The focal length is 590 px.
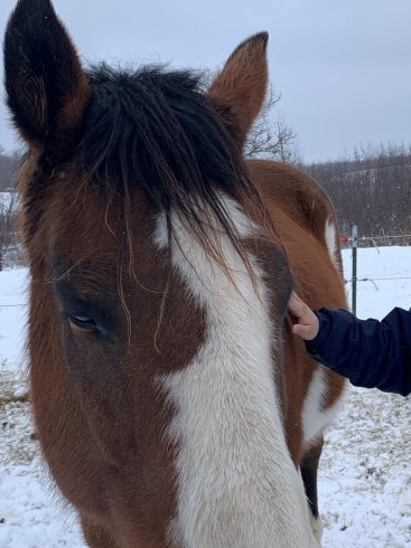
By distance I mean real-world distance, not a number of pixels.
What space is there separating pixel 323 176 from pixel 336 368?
39608 mm

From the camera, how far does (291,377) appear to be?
2.58m

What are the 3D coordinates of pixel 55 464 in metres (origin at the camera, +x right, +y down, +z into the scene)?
(-0.53, 0.69, 2.14)

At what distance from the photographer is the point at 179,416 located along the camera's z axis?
1356 mm

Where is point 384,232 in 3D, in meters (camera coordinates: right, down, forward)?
(8.71, -2.04, 28.27)

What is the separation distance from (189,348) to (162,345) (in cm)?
7

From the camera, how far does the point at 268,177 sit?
448 cm

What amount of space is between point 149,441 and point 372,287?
1141 centimetres

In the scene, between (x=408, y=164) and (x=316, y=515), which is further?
(x=408, y=164)

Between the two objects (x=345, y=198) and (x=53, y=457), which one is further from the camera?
(x=345, y=198)

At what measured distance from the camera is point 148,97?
1.82 meters

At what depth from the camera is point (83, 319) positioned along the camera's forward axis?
5.06 ft

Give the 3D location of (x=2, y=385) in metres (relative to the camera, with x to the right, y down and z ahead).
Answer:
(-2.75, 1.57, 8.49)

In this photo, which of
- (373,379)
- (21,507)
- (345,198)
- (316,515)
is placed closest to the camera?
(373,379)

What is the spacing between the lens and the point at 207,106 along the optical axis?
6.25 ft

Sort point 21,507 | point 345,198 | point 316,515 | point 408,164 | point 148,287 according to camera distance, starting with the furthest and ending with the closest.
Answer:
point 408,164
point 345,198
point 21,507
point 316,515
point 148,287

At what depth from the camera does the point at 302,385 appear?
3023 mm

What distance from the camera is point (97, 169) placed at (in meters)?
1.70

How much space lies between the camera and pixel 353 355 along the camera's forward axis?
211 cm

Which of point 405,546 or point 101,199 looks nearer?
point 101,199

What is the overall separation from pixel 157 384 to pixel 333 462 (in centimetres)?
452

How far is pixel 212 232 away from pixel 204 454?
1.88 feet

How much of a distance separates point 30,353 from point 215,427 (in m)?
1.17
